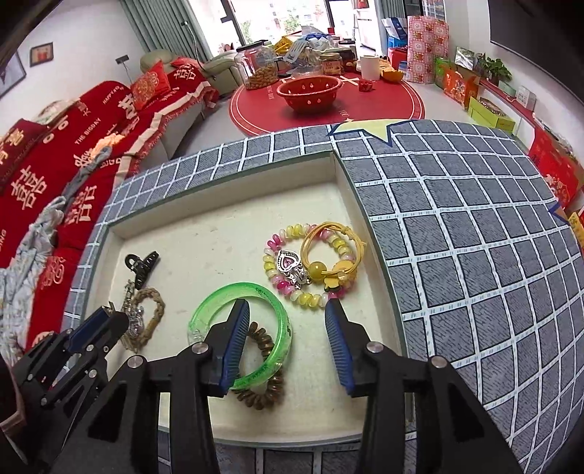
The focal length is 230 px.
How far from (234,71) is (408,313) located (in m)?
2.40

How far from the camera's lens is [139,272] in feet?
0.62

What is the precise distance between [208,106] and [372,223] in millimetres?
2182

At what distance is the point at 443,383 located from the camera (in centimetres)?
5.2

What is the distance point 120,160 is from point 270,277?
3.579 feet

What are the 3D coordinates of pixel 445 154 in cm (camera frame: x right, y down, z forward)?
(18.8, -11.1, 19.8)

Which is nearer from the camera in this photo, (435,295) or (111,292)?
(435,295)

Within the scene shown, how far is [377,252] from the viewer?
128 millimetres

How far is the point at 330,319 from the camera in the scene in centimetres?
10.7

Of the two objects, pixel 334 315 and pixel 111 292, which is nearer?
pixel 334 315

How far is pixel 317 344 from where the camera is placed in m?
0.14

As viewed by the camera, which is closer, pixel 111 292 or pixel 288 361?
pixel 288 361

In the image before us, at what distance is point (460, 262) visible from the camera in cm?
13.9

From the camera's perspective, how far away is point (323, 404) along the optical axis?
116 millimetres

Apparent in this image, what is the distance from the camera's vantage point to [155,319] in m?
0.17

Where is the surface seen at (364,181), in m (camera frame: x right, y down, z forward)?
(0.076, -0.066, 0.202)

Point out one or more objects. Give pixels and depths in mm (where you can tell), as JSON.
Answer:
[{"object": "green bangle", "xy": [277, 310]}, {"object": "brown coil hair tie", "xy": [265, 390]}, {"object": "pink-yellow bead bracelet", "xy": [279, 283]}, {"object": "yellow cord bracelet", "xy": [330, 257]}, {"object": "cream recessed tray", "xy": [219, 233], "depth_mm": 205}]

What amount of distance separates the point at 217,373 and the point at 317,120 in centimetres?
57.7
